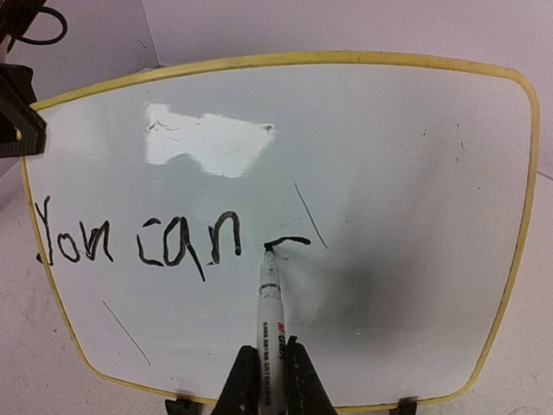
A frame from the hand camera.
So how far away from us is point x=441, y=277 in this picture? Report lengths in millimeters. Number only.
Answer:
124
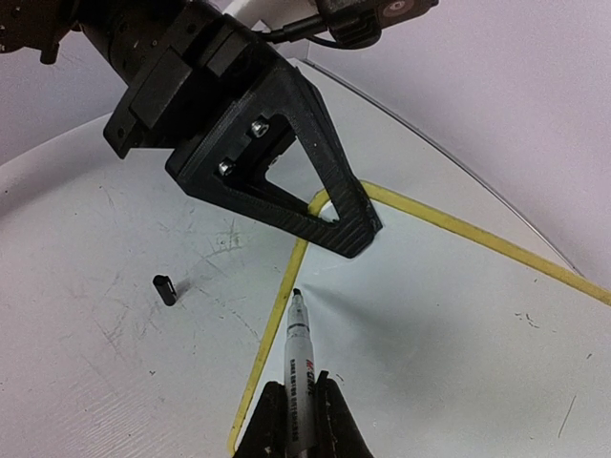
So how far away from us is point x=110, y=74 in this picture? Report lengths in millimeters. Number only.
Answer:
446
